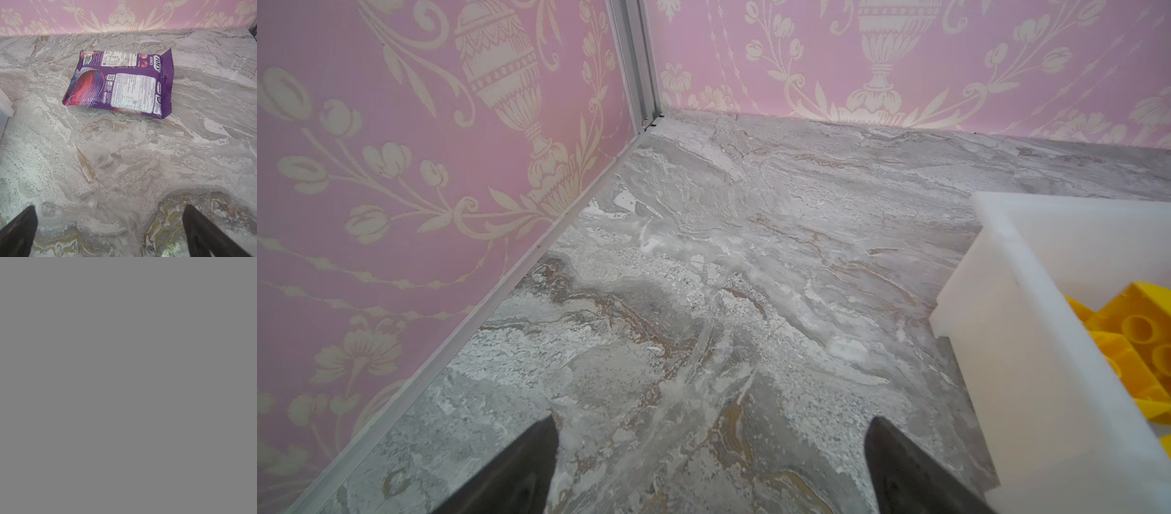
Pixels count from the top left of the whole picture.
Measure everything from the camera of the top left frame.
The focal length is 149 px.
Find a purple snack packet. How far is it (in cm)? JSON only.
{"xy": [120, 84], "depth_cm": 22.5}
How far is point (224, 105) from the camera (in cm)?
22.9
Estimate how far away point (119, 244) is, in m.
0.152
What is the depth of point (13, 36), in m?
0.375
